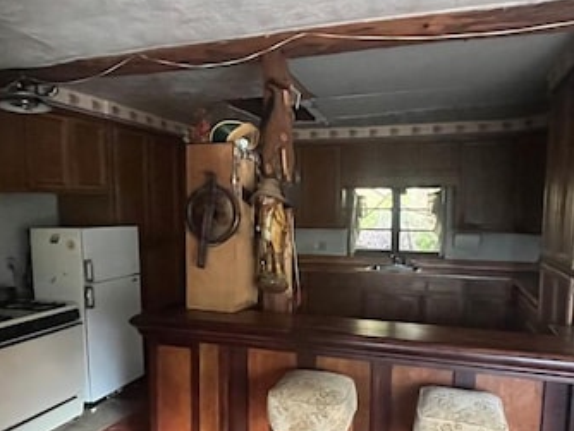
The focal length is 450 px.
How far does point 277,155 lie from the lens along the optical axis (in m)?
2.25

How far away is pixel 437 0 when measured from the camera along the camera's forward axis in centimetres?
198

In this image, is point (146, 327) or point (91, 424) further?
point (91, 424)

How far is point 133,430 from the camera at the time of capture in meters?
3.01

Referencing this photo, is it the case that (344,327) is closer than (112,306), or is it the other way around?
(344,327)

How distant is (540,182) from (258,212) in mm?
2977

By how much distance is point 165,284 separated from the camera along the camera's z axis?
4525 millimetres

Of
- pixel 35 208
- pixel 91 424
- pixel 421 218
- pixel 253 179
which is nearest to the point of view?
pixel 253 179

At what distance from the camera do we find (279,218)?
2.24 metres

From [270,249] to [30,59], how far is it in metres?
1.93

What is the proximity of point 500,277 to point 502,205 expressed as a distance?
0.80 meters

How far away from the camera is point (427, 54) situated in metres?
2.60

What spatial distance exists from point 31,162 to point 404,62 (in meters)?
2.63

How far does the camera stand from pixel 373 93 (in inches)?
135

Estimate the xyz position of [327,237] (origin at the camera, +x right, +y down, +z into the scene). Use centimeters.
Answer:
(49, 28, 520)

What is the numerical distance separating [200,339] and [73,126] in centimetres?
226

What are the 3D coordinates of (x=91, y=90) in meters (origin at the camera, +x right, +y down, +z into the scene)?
(-1.44, -0.91, 3.54)

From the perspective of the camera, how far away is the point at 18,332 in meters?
2.82

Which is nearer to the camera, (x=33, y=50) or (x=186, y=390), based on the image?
(x=186, y=390)

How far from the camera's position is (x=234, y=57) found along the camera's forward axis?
249 cm

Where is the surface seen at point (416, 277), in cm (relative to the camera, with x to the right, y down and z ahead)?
(124, 60, 413)

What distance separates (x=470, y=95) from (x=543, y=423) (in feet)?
8.15

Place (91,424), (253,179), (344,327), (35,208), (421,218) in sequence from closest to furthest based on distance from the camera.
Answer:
(344,327)
(253,179)
(91,424)
(35,208)
(421,218)
